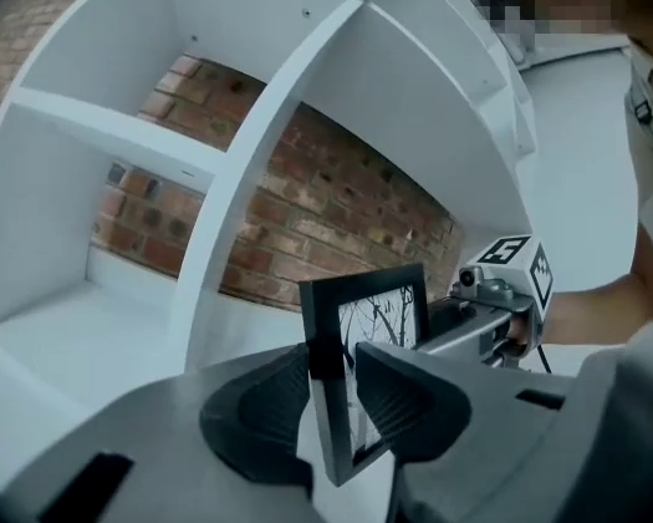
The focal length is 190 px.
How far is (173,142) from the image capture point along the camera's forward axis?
0.081 metres

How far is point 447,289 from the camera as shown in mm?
767

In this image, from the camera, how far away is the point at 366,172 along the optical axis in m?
0.488

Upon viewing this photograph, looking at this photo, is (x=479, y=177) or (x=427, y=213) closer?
(x=479, y=177)

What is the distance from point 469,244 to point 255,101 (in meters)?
0.813

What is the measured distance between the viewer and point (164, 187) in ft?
0.996

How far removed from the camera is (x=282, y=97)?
9.7 centimetres

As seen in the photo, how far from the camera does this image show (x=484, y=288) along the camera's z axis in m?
0.163

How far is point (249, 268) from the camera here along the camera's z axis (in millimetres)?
418

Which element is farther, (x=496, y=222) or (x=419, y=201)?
(x=419, y=201)

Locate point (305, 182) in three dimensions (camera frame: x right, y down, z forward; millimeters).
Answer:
(-52, -191, 429)

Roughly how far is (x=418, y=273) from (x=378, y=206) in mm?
421

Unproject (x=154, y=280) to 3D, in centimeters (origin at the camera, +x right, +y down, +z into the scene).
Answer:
(-31.0, 3.9, 27.1)

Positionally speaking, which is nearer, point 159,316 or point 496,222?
point 159,316

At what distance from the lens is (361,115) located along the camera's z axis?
1.006ft

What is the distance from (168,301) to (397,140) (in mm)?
559

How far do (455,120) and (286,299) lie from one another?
1.693 ft

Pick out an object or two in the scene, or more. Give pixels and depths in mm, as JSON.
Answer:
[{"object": "red brick wall", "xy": [341, 203], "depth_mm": 478}]
